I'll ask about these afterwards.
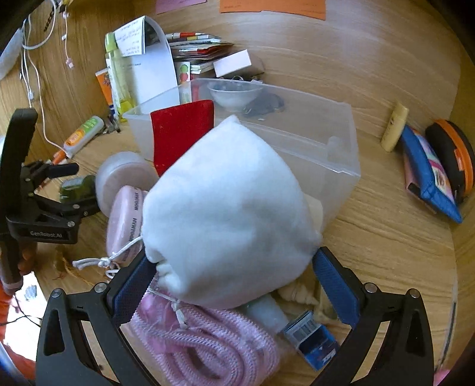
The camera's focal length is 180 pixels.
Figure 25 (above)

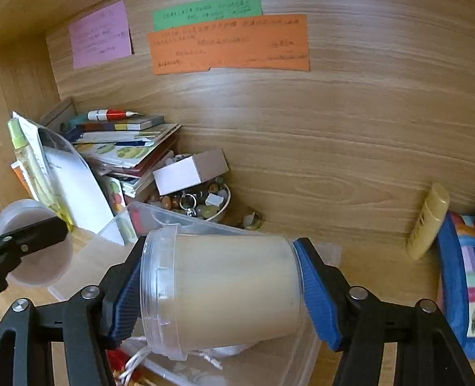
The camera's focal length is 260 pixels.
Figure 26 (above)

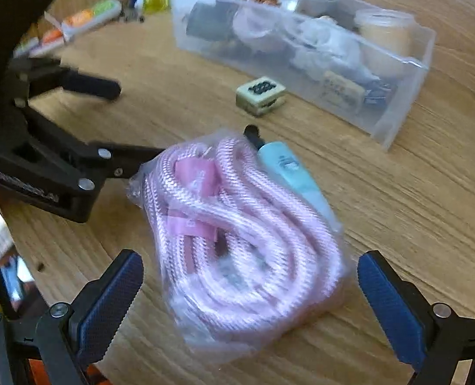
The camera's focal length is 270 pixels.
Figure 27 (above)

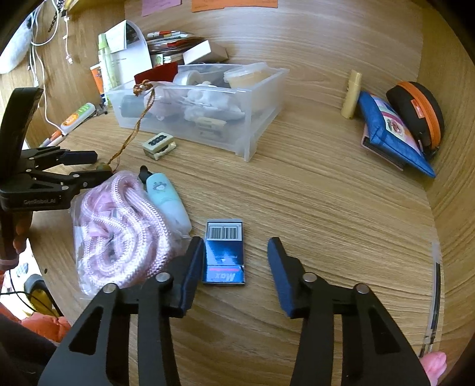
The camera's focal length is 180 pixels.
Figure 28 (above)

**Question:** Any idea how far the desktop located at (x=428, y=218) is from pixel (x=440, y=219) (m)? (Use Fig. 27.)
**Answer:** Roughly 0.012 m.

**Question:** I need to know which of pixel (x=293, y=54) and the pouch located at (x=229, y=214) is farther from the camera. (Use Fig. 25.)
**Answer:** Pixel (x=293, y=54), by depth.

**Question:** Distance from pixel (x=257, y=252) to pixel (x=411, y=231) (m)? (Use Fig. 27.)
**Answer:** Roughly 0.108 m in a straight line.

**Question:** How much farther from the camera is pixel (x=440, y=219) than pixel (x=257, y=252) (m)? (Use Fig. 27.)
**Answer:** 0.039 m, approximately.

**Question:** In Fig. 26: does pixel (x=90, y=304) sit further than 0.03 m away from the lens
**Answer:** Yes.

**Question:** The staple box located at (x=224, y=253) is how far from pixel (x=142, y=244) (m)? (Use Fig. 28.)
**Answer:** Approximately 0.054 m.

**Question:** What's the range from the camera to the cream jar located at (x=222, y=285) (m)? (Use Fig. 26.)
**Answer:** I'd say 0.096 m.

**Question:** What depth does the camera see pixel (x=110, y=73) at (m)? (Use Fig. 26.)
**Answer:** Looks like 0.333 m.

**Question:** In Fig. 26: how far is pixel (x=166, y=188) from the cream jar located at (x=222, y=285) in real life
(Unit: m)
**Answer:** Close to 0.242 m.

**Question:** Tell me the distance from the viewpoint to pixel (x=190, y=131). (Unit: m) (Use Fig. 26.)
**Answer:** Roughly 0.347 m from the viewpoint.

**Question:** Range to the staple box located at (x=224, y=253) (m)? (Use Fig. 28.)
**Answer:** Maybe 0.119 m.

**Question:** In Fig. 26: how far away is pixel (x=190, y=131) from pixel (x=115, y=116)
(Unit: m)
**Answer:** approx 0.118 m

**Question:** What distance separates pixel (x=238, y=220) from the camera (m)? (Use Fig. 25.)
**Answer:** 0.077 m.

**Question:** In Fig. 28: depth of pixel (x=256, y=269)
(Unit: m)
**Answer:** I'd say 0.118 m.

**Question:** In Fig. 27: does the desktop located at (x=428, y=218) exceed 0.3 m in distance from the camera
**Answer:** No.

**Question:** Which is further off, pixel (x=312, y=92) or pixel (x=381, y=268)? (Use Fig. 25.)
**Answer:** Pixel (x=312, y=92) is the more distant one.

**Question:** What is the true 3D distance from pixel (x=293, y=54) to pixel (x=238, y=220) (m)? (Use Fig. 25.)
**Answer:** About 0.349 m, straight-line.

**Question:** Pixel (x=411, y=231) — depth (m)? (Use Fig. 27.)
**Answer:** 0.145 m or so.

